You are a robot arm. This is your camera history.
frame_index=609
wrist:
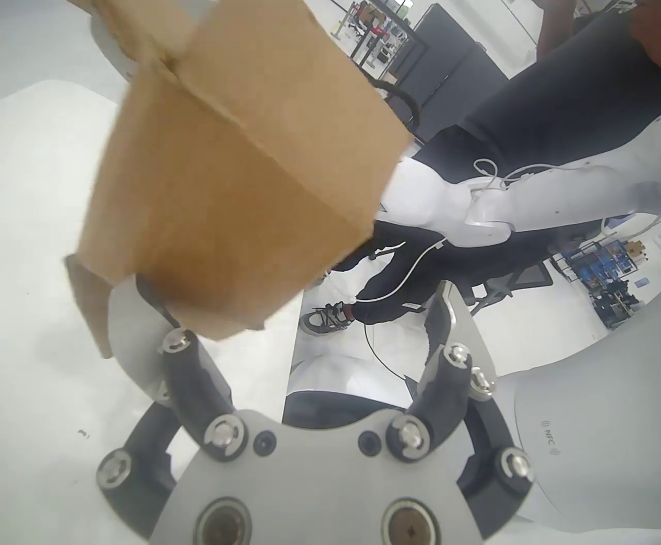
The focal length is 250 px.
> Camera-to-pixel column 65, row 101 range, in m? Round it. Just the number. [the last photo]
0.4
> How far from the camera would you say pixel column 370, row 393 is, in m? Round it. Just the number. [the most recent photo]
0.8
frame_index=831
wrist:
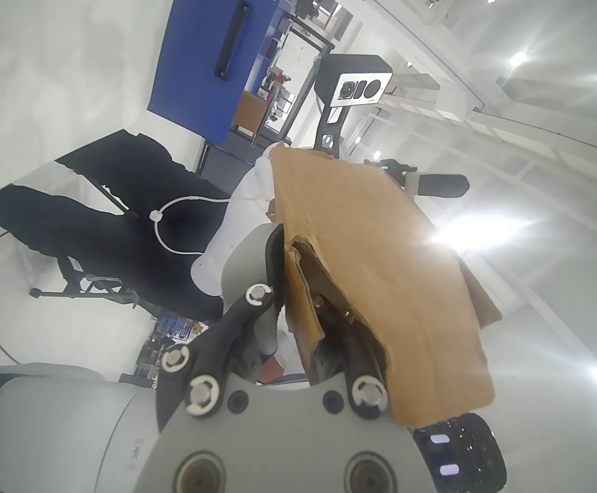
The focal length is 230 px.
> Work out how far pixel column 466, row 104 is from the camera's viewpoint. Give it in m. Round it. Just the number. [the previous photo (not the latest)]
3.8
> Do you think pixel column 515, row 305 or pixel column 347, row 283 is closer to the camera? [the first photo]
pixel column 347, row 283
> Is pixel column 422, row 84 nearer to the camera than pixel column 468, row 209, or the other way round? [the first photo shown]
pixel column 468, row 209
